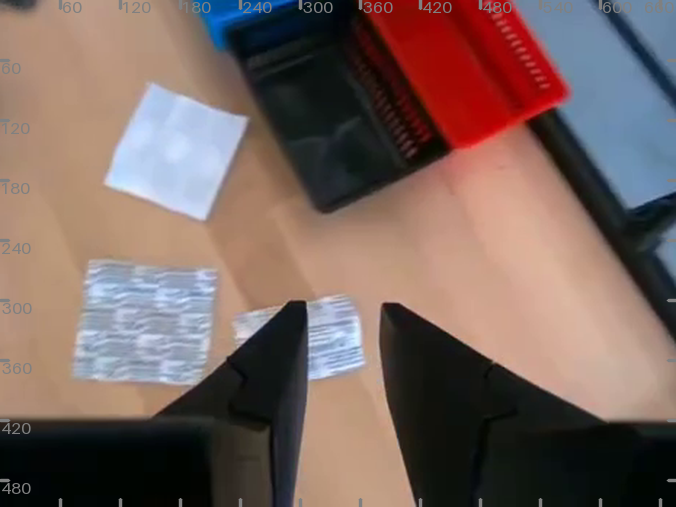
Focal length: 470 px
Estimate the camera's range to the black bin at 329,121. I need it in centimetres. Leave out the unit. 38.6
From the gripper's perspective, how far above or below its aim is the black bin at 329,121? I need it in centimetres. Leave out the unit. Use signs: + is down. -1.2
